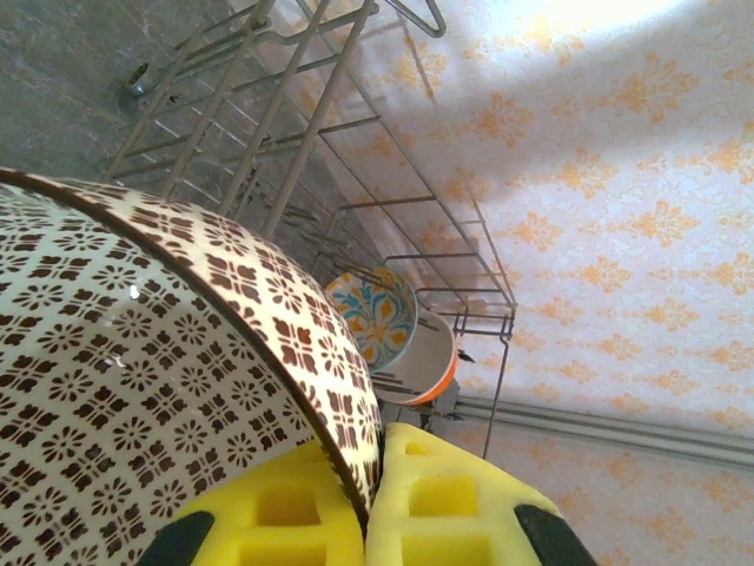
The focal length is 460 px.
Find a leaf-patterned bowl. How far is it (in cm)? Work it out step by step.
Position in the image: (378, 311)
Endpoints: (363, 279), (403, 351)
Apparent size = √((403 - 363)² + (351 - 279)²) = 82 px
True size ≈ 9.0 cm
Distance = focal length × true size / apparent size = 460 × 9.0 / 82 = 50.5 cm
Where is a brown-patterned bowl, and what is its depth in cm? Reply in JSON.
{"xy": [173, 354], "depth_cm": 13.7}
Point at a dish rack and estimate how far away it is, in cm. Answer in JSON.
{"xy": [184, 152], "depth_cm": 23.8}
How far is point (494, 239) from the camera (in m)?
0.56
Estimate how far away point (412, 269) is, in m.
0.66
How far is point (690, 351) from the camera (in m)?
0.57
